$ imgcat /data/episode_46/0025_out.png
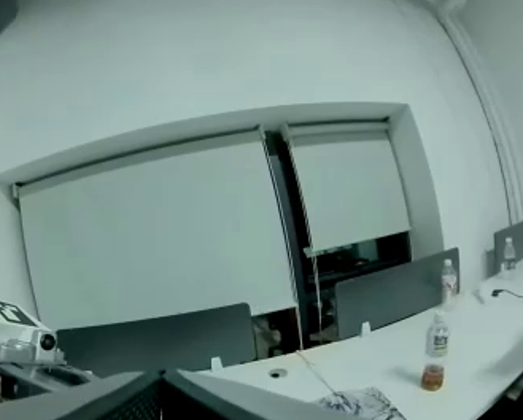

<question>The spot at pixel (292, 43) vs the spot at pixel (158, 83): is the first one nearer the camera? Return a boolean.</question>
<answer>False</answer>
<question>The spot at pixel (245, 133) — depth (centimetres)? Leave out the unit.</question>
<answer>119.1</answer>
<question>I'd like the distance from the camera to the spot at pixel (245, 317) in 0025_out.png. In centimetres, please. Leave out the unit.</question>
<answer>86.0</answer>
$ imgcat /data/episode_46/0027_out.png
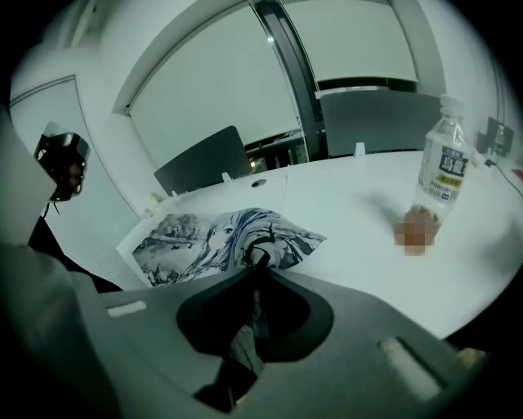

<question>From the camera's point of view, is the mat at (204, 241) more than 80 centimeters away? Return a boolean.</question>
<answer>False</answer>
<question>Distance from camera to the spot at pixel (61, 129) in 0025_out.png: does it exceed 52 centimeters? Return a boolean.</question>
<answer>True</answer>
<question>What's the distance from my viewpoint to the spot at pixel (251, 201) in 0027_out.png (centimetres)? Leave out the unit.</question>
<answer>39.1</answer>
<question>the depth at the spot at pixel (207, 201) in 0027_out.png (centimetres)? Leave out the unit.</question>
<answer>53.2</answer>
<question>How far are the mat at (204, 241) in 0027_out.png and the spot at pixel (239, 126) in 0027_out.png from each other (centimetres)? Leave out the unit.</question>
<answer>61.9</answer>
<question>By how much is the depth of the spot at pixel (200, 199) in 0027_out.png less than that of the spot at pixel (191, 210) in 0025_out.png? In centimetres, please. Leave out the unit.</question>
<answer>45.6</answer>
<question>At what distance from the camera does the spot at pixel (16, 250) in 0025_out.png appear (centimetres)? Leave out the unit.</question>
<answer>72.6</answer>
